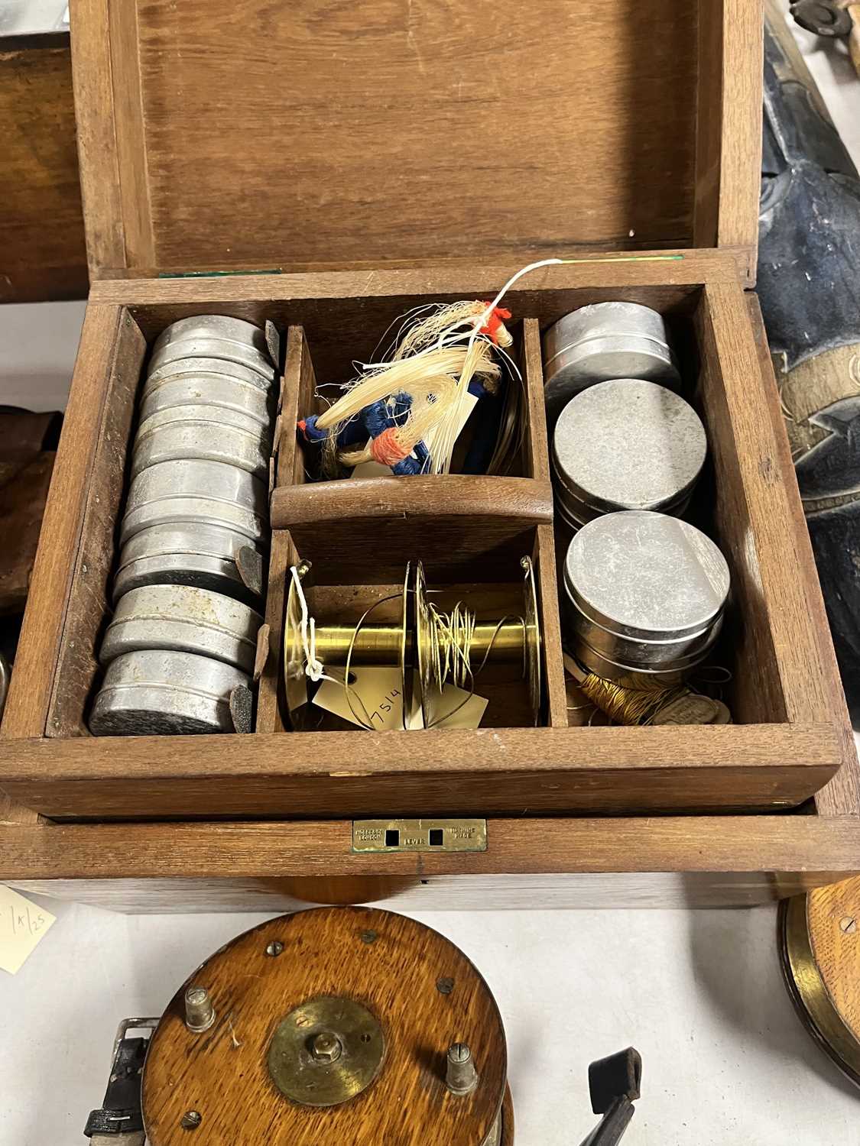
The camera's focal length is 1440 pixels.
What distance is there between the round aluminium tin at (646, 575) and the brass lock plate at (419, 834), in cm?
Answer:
13.3
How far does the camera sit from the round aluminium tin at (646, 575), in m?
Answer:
0.559
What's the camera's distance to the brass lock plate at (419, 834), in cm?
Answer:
53.2
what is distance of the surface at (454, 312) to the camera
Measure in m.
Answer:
0.616
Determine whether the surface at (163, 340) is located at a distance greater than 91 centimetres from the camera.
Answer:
no
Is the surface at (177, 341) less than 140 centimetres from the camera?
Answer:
yes
